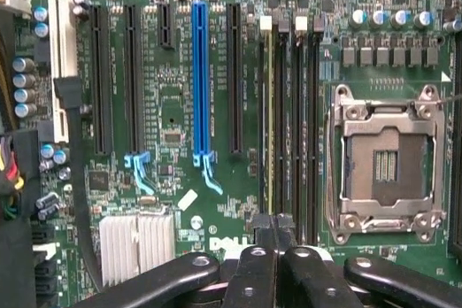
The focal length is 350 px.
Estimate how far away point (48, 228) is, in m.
0.219
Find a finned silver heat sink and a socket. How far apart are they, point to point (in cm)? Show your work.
Finned silver heat sink: pixel (134, 246), depth ≈ 21.9 cm
Socket: pixel (391, 163), depth ≈ 22.3 cm
Offset in the image plane ≈ 17.1 cm
Depth offset = 22.3 − 21.9 = 0.4 cm
Distance = √(offset in the image plane² + depth offset²) = √(17.1² + 0.4²) = 17.1 cm
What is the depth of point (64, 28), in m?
0.201
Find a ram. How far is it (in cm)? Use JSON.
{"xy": [269, 117], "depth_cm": 22.0}
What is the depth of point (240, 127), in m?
0.218
